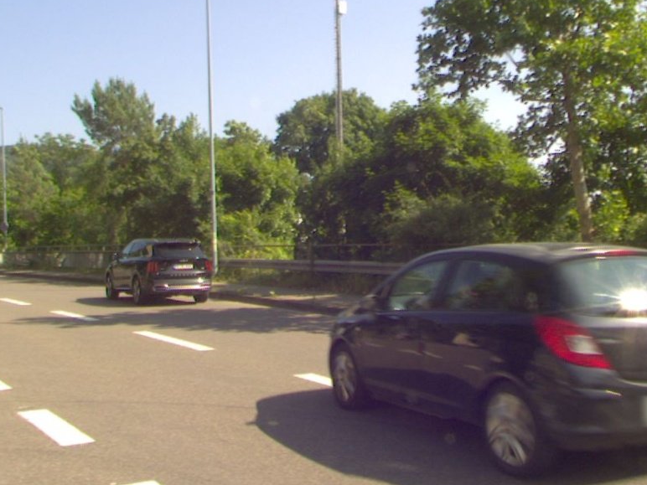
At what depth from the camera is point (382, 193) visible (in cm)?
2192

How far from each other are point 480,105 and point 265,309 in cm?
816

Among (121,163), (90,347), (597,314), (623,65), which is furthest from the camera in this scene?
(121,163)

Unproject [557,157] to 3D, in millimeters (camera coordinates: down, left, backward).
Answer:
(-1983, -5728, -19930)

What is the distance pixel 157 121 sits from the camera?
36.8 m

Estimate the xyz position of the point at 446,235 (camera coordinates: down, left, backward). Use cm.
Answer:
(-15, -283, -1877)

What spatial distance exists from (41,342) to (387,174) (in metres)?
11.0

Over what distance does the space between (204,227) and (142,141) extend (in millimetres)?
7303

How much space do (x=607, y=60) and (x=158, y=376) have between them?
8783 millimetres

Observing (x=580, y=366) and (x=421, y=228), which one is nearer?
(x=580, y=366)

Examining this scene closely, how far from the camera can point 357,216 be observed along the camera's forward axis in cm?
2231

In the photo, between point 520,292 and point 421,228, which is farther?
point 421,228

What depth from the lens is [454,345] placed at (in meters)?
5.71

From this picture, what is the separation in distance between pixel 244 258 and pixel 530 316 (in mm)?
25145

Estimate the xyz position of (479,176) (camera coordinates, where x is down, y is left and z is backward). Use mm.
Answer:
(-1675, -4122, -21570)

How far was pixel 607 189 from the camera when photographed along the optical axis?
764 inches

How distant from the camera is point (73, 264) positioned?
151 ft

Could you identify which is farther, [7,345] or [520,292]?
[7,345]

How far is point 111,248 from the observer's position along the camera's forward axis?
1776 inches

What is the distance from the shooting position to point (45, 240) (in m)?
51.9

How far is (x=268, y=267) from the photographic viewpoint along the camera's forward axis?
26.8 m

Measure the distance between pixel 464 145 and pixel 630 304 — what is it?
17.7m

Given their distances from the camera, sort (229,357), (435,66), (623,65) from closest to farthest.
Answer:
(229,357)
(623,65)
(435,66)
